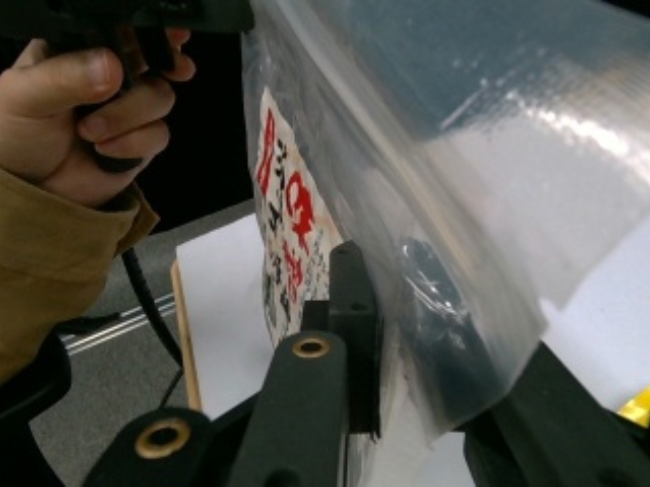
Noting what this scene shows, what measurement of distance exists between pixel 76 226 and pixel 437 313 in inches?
10.11

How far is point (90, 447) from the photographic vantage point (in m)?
1.094

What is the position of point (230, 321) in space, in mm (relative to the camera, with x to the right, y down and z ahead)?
(-79, 66, 374)

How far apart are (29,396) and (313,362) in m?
0.384

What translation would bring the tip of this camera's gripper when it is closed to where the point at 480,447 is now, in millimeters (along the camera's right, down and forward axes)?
(10, 25, -44)

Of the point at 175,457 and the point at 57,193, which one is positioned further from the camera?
the point at 57,193

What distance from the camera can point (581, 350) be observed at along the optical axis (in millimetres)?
282

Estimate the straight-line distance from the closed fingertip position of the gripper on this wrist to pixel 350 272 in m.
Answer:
0.025

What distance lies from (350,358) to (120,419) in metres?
1.237

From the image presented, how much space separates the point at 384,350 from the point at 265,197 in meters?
0.119

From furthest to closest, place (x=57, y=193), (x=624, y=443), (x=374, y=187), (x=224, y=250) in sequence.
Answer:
(x=224, y=250) > (x=57, y=193) > (x=374, y=187) > (x=624, y=443)

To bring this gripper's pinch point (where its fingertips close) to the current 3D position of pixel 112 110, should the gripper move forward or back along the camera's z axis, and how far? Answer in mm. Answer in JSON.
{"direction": "forward", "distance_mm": 126}

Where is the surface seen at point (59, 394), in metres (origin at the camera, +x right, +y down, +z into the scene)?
(-0.217, 0.125, 0.372)

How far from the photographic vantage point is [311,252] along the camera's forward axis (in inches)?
5.83

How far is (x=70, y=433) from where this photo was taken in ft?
3.716

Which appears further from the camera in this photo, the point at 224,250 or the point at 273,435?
the point at 224,250

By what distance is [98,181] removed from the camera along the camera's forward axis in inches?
10.51

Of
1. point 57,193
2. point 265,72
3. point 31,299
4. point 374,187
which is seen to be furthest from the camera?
point 31,299

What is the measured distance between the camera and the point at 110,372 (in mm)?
1229

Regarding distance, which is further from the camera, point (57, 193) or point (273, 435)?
point (57, 193)

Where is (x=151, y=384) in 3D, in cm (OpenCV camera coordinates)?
(-45.1, 36.8, 117.0)

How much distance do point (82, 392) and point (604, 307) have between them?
129.1 cm

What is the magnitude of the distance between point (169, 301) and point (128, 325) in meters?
0.131

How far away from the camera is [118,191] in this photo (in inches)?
11.38

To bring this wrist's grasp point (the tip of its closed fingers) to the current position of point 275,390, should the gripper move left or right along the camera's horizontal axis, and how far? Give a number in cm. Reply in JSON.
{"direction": "left", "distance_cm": 2.1}

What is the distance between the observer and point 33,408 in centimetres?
35.7

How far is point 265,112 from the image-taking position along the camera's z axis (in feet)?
0.579
